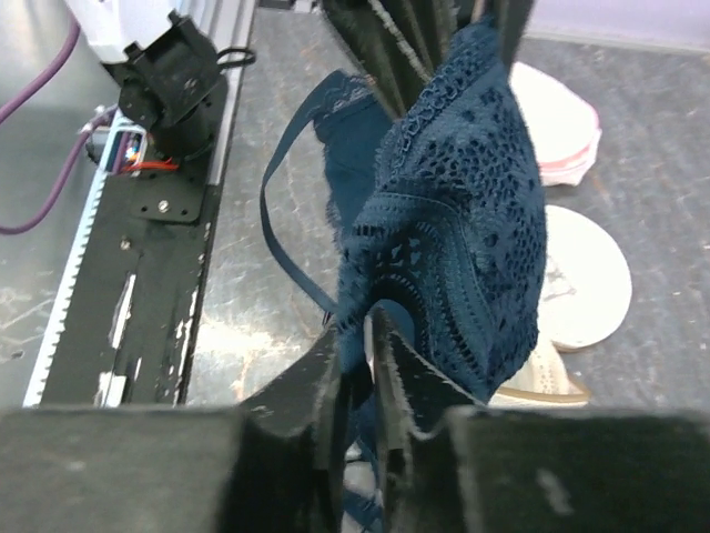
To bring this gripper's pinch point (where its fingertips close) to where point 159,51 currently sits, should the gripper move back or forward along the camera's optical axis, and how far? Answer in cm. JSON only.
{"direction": "forward", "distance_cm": 24.5}

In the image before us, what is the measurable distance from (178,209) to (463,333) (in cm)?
43.7

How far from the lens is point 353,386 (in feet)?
0.367

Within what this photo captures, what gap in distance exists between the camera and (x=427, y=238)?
10.5cm

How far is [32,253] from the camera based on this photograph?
18.45 inches

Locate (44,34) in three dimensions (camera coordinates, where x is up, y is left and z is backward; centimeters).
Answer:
(27.6, 37.0, -57.8)

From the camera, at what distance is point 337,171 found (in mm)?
187

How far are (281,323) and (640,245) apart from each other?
40.6 centimetres

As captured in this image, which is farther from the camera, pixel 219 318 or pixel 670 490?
pixel 219 318

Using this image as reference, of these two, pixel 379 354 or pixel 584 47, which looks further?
pixel 584 47

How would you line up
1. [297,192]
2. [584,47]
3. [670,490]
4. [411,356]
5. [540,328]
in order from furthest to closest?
[584,47] > [297,192] > [540,328] > [411,356] > [670,490]

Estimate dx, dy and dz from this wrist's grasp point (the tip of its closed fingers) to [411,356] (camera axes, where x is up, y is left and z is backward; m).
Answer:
(-0.002, -0.010, 0.046)

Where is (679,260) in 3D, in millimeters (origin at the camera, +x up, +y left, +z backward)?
(7, -365, -525)

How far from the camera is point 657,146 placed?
0.588 meters

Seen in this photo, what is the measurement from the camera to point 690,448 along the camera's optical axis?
3.2cm

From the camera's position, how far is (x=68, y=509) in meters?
0.030

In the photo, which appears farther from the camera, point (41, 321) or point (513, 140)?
point (41, 321)

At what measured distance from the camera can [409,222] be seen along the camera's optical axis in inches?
4.01

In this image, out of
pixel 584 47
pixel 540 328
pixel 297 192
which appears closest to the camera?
pixel 540 328

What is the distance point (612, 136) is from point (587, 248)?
0.573ft

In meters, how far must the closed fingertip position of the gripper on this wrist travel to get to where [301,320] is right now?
0.324

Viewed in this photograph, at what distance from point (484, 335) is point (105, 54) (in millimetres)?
403

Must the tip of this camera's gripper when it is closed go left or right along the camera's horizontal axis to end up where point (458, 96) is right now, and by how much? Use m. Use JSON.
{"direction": "right", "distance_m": 0.023}

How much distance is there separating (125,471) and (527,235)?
10.2cm

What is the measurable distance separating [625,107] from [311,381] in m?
0.671

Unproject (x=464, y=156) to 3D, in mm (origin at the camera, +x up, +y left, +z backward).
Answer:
(24, -24, -105)

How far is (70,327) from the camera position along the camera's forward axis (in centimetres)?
44.3
